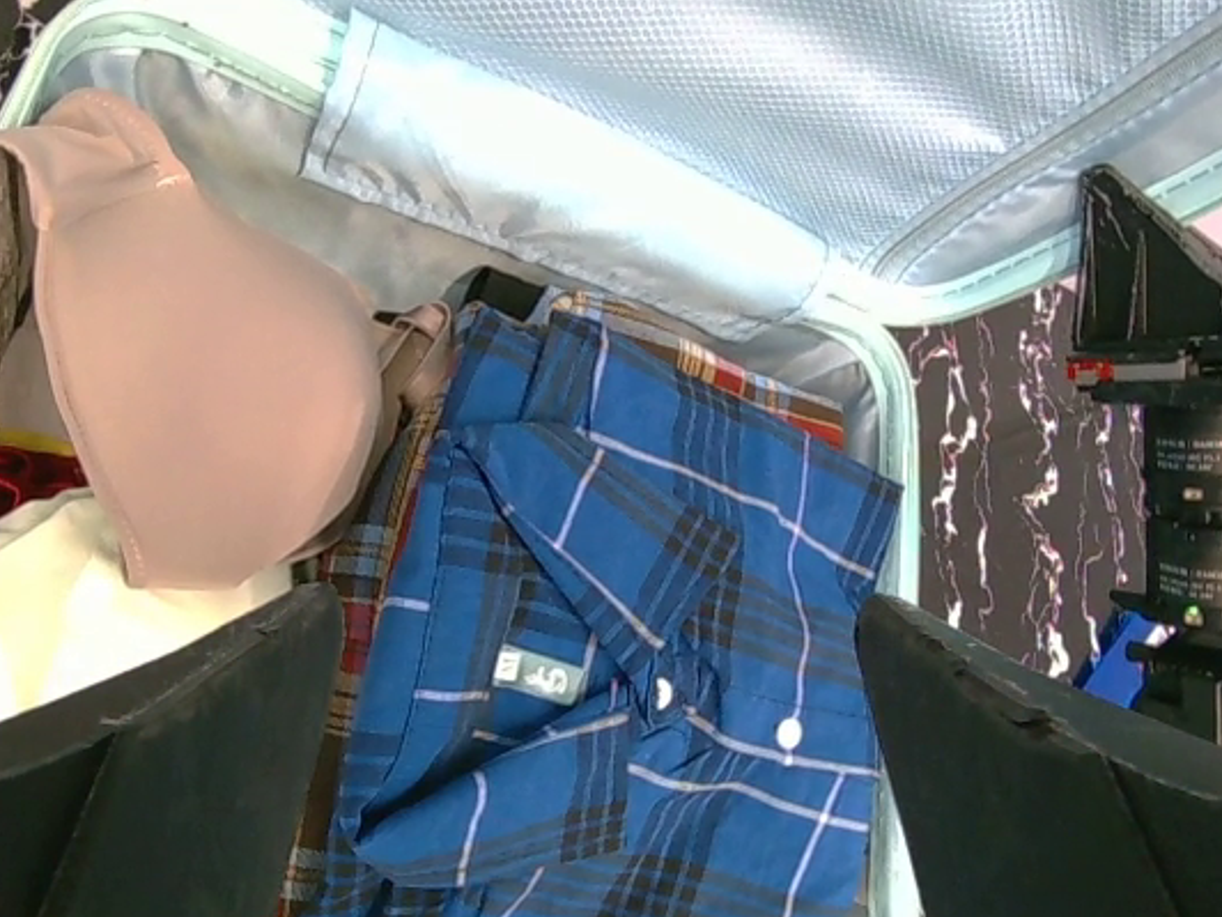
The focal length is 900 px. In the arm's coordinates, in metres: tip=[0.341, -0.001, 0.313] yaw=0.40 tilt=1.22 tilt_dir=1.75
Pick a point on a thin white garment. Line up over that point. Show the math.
Thin white garment: at (35, 619)
Where the gripper would land: (320, 686)
Offset right in the picture ≈ -0.084 m
Offset up in the picture ≈ 0.016 m
Picture right, in the arm's axes = (cos(yaw), sin(yaw)) = (cos(0.40), sin(0.40)) = (0.921, 0.389)
Picture up, in the arm's axes = (-sin(yaw), cos(yaw)) = (-0.389, 0.921)
Move = offset right × picture right + offset up × picture up = -0.084 × (0.921, 0.389) + 0.016 × (-0.389, 0.921) = (-0.084, -0.018) m
Goal = tip + move = (0.341, -0.001) + (-0.084, -0.018) = (0.257, -0.019) m
Length of the move = √((-0.084)² + (-0.018)²) = 0.086 m
Lined up to begin with (within 0.02 m)? 0.086 ≥ 0.02, so no
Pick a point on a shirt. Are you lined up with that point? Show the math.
Shirt: at (605, 791)
Where the gripper would land: (320, 686)
Offset right in the picture ≈ 0.117 m
Offset up in the picture ≈ -0.034 m
Picture right, in the arm's axes = (cos(yaw), sin(yaw)) = (cos(0.40), sin(0.40)) = (0.921, 0.389)
Picture up, in the arm's axes = (-sin(yaw), cos(yaw)) = (-0.389, 0.921)
Move = offset right × picture right + offset up × picture up = 0.117 × (0.921, 0.389) + (-0.034) × (-0.389, 0.921) = (0.121, 0.014) m
Goal = tip + move = (0.341, -0.001) + (0.121, 0.014) = (0.462, 0.013) m
Length of the move = √(0.121² + 0.014²) = 0.122 m
Lined up (within 0.02 m)? 0.122 ≥ 0.02, so no
